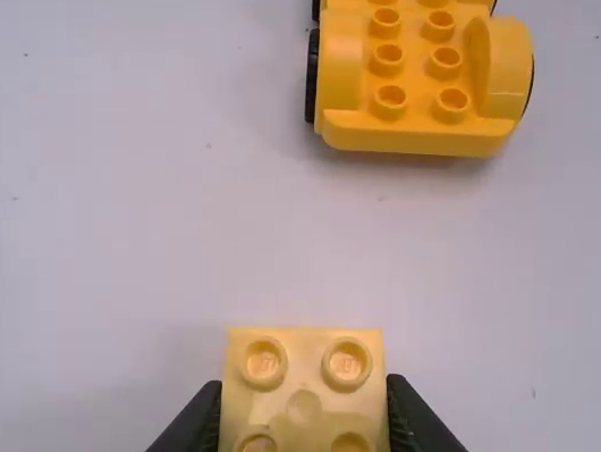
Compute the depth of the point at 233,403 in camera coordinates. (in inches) about 3.2 inches
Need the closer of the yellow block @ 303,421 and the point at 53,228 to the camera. the yellow block @ 303,421
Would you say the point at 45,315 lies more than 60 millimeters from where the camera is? yes
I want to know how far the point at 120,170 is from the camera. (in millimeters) about 134 millimeters
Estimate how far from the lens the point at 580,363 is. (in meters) about 0.108 meters
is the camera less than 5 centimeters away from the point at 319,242 no
